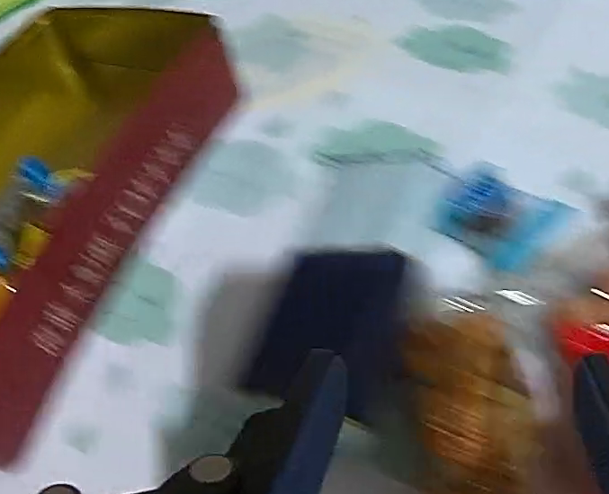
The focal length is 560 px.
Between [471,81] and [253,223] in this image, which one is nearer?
[253,223]

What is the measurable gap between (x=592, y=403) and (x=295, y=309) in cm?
11.9

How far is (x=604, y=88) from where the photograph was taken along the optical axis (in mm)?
245

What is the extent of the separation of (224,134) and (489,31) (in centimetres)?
16.0

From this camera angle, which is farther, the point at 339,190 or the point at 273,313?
the point at 339,190

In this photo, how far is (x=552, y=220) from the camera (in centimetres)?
18.9

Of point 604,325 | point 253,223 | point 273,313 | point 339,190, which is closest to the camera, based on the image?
point 604,325

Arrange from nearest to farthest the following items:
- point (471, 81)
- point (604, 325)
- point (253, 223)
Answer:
point (604, 325)
point (253, 223)
point (471, 81)

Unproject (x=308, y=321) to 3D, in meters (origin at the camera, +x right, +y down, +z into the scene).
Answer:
(0.001, 0.025, 0.186)

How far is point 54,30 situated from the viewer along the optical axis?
1.092 ft

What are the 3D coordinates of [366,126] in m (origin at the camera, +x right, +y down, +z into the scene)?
(0.029, -0.058, 0.263)

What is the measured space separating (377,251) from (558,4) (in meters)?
0.227

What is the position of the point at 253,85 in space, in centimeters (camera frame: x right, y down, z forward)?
(-3.1, -8.8, 30.0)

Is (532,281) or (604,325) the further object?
(532,281)

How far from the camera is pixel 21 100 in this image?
337 mm

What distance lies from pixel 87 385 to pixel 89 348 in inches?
0.68

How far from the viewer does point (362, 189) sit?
8.33 inches

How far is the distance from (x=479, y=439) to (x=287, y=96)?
0.203 meters

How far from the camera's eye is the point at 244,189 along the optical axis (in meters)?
0.256

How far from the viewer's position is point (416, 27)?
11.88 inches

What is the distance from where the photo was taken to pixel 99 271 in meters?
0.229

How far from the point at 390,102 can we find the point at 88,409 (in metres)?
0.201

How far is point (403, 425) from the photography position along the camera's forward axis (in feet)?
0.591
